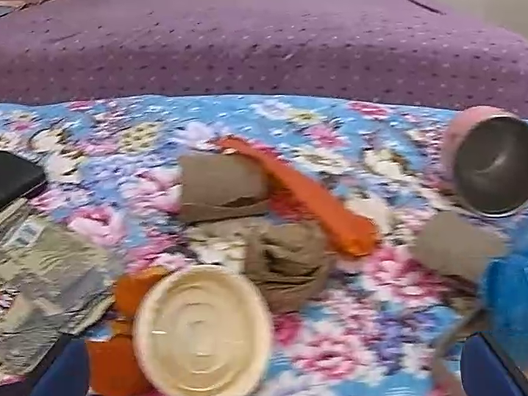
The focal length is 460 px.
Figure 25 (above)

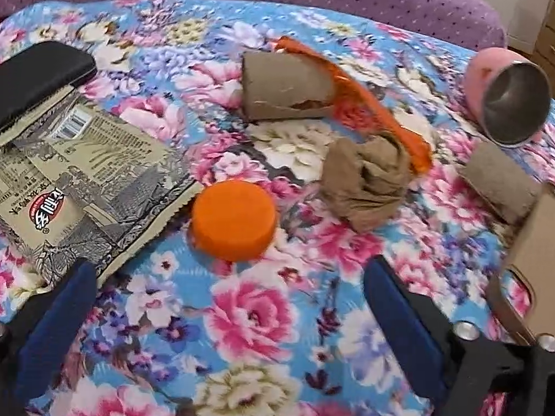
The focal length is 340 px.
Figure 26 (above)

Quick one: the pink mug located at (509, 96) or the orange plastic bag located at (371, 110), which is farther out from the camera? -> The pink mug
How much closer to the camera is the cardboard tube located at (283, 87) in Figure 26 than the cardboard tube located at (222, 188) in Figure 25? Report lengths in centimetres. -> 8.9 centimetres
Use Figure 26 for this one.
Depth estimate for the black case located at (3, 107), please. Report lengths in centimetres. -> 19.5 centimetres
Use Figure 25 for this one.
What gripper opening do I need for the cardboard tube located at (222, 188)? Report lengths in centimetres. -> 5.7 centimetres
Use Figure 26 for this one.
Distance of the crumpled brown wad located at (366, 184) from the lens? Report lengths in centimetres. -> 15.3 centimetres
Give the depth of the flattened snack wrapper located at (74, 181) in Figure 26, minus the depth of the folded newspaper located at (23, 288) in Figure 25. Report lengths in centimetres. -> -6.6 centimetres
